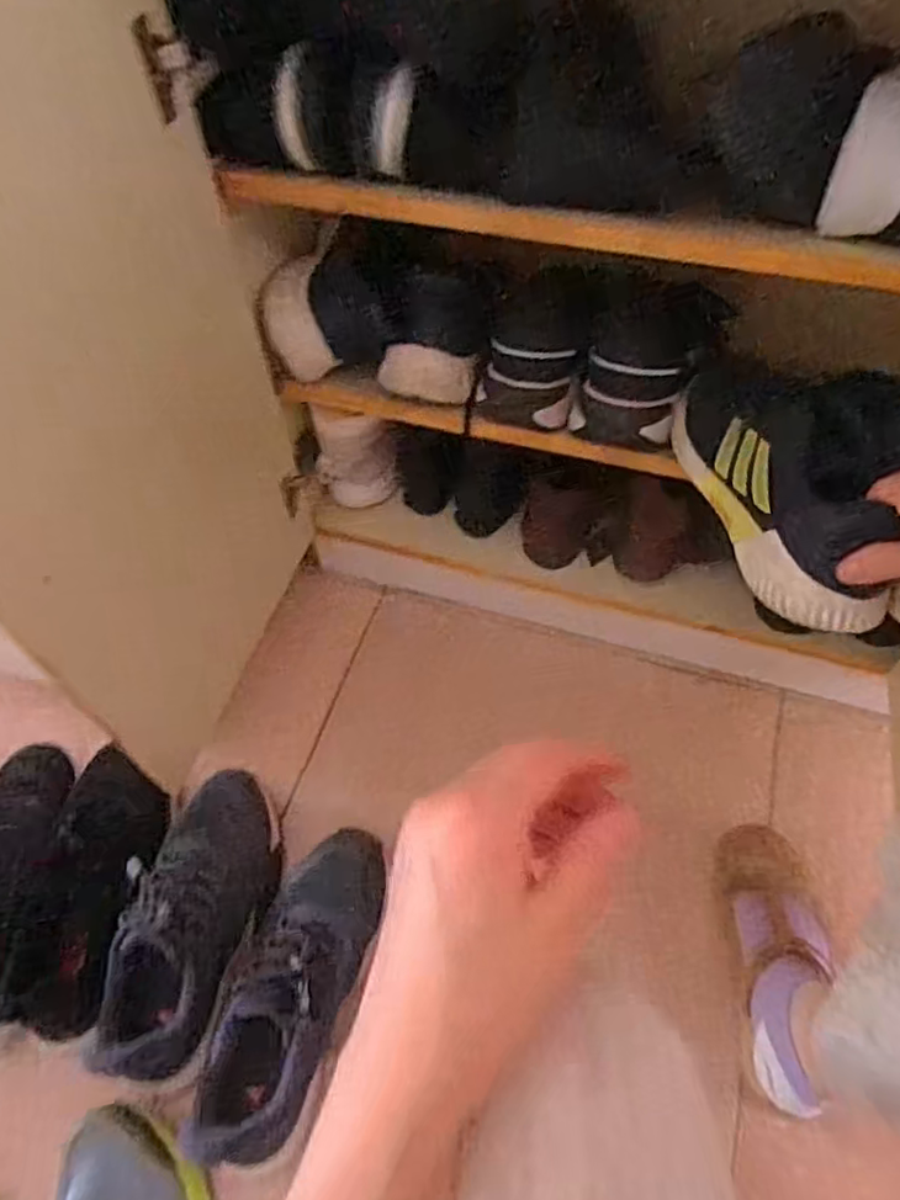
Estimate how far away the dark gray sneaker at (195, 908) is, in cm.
72.1
